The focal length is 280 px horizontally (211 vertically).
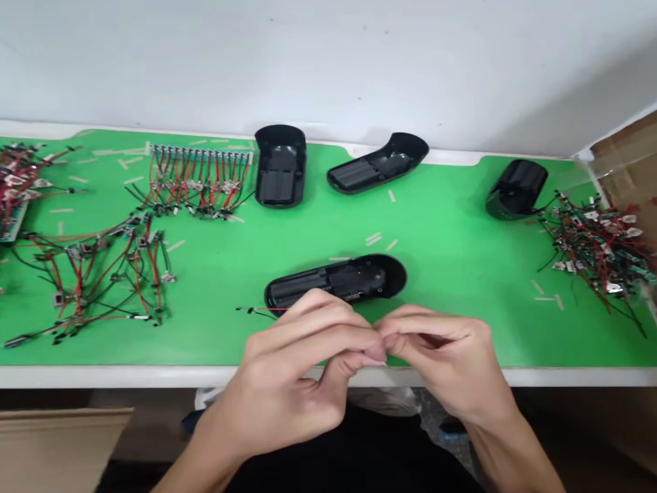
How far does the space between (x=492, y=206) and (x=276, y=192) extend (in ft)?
0.88

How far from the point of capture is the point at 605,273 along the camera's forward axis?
0.981 feet

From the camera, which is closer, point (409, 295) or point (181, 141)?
point (409, 295)

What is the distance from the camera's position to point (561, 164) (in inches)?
14.74

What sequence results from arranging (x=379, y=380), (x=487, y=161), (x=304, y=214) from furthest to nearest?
(x=487, y=161) → (x=304, y=214) → (x=379, y=380)

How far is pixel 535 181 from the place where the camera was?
335 millimetres

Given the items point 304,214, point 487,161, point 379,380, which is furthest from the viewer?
point 487,161

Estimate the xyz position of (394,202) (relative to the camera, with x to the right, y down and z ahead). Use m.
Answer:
(0.087, -0.076, 0.351)

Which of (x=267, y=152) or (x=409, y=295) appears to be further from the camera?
(x=267, y=152)

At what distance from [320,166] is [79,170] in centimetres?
28.9

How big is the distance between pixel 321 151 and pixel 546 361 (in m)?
0.43

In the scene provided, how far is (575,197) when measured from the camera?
34.5cm

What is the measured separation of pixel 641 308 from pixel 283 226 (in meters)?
0.44

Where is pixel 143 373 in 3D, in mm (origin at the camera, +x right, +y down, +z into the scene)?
(-171, 157, 284)

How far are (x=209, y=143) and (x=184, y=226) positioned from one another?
154mm

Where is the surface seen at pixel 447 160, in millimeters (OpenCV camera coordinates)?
(173, -165, 382)

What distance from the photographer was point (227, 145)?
0.38 meters

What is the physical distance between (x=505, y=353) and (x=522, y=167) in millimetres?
308

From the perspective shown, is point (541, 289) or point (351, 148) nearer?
point (541, 289)

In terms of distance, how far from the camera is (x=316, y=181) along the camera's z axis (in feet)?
1.19

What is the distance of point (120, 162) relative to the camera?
37.1 cm

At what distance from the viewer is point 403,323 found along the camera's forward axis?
0.20m

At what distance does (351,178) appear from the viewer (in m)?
0.33
